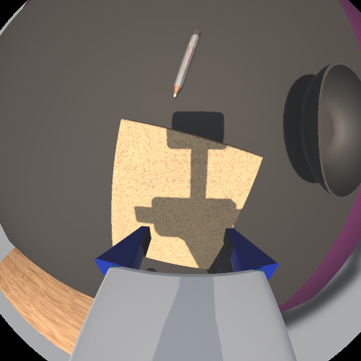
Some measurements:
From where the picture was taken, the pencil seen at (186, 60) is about 11 centimetres away.
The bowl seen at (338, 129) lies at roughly 11 centimetres from the camera.
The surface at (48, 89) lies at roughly 13 centimetres from the camera.
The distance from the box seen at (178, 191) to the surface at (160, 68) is 13 centimetres.
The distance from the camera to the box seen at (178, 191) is 13 centimetres.
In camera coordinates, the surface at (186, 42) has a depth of 11 centimetres.
